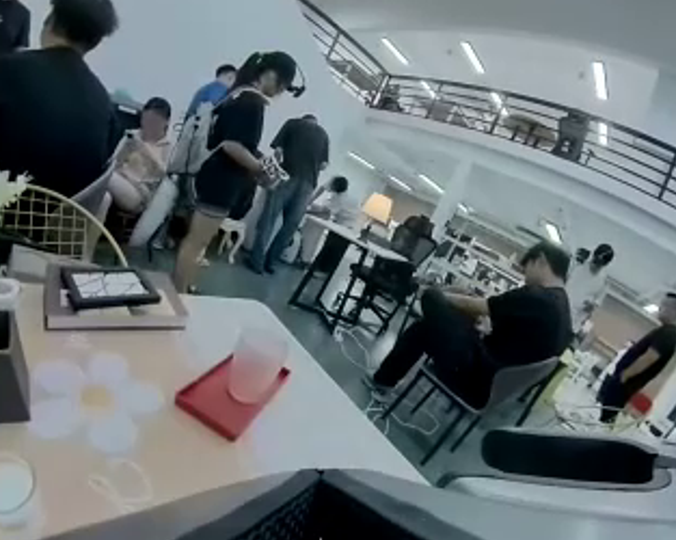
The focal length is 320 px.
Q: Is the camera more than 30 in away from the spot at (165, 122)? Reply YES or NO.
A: YES
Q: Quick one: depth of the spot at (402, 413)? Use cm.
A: About 178.8 cm.
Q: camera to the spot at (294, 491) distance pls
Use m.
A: That's 0.080 m.
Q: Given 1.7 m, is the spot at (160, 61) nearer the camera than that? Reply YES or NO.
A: NO
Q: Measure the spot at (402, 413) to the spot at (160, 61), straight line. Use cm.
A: Just about 319.7 cm.
